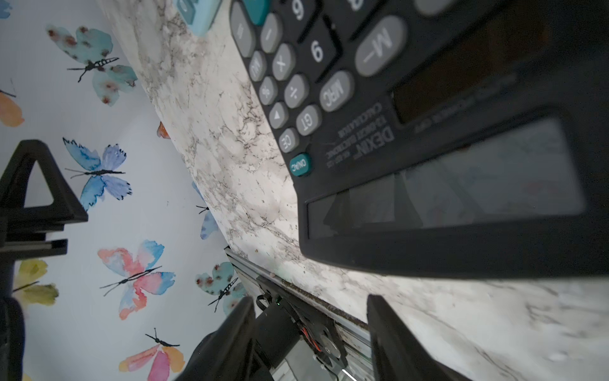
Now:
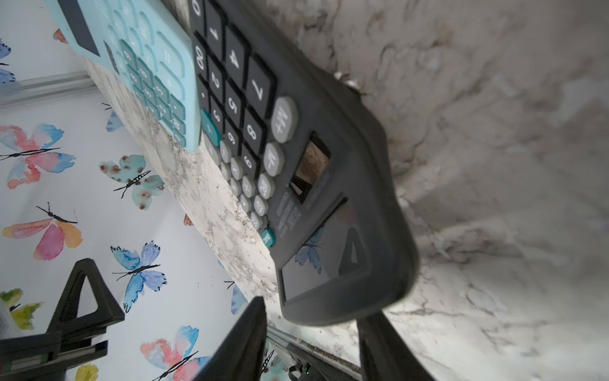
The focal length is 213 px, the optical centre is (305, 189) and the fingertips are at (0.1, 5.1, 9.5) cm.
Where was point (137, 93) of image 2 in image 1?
out of view
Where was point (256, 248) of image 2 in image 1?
[254, 177]
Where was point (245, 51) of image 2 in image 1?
out of view
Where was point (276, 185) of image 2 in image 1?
[356, 92]
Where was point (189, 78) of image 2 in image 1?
out of view
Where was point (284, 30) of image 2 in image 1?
out of view
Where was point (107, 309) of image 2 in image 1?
[66, 205]
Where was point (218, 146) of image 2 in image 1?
[260, 24]
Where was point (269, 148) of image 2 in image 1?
[385, 26]
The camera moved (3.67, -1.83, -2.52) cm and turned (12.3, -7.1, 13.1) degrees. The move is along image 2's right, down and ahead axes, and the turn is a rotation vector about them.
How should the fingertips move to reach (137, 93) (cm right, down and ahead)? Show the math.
Match in image 1: out of view, so can't triangulate
Depth ≈ 20.1 cm
Right of the camera ≈ -16.0 cm
Down from the camera ≈ -8.4 cm
From the fingertips = (right, down, depth) − fingertips = (-16.0, -8.4, 20.1) − (0.1, 5.1, 9.5) = (-16.1, -13.5, 10.6) cm
Between the fingers? no
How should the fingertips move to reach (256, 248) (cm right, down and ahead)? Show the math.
Match in image 1: (254, 177)
Lens distortion: small
Without the rotation = (254, 177) rotated by (-12.3, 7.1, -13.1) degrees = (284, 231)
Parallax in x = 284 − 256 = 28 px
Pixels from centre = 284 − 305 = -21 px
Depth = (focal length × move right − pixels from centre × move ahead) ÷ parallax = (213 × 3.67 − (-21) × (-2.52)) ÷ 28 = (781.71 − 52.92) ÷ 28 = 728.79 ÷ 28 = 26.0 cm
Right of the camera ≈ -6.0 cm
Down from the camera ≈ 6.7 cm
From the fingertips = (right, down, depth) − fingertips = (-6.0, 6.7, 26.0) − (0.1, 5.1, 9.5) = (-6.1, 1.6, 16.5) cm
Between the fingers? no
